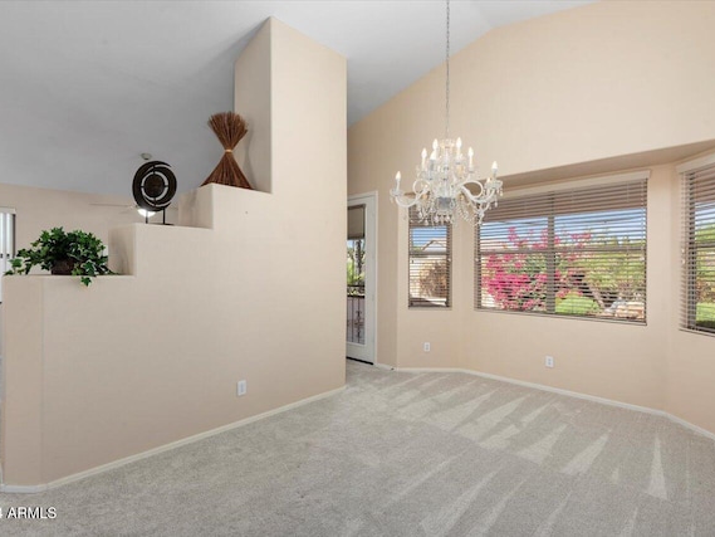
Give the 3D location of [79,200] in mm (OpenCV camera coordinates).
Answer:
(-4299, -1052, 6028)

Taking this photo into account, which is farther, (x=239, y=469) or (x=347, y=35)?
(x=347, y=35)

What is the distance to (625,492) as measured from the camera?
2143 mm

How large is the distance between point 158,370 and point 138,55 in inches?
110

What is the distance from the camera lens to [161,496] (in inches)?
85.7

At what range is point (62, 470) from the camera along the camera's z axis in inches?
91.0

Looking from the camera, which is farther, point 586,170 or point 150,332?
point 586,170

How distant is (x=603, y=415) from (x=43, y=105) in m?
6.16

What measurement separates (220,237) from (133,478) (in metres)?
1.69

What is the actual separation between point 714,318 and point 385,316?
3.14 metres

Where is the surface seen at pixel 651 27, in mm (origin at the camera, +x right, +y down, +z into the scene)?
(2335, -1913, 2931)

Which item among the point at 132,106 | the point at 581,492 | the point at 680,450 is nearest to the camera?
the point at 581,492

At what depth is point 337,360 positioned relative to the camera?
3.95 metres

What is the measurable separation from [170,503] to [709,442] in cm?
373

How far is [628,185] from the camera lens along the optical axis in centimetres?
352

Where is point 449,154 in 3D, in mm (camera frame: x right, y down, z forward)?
(691, -856, 2817)

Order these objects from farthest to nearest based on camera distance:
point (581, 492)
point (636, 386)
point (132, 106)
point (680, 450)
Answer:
point (132, 106), point (636, 386), point (680, 450), point (581, 492)

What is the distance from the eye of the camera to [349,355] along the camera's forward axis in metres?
5.29

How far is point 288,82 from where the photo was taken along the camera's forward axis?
3496mm

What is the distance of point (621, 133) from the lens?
121 inches

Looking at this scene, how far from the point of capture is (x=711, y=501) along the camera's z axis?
2058mm

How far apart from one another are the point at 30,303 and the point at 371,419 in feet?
8.11
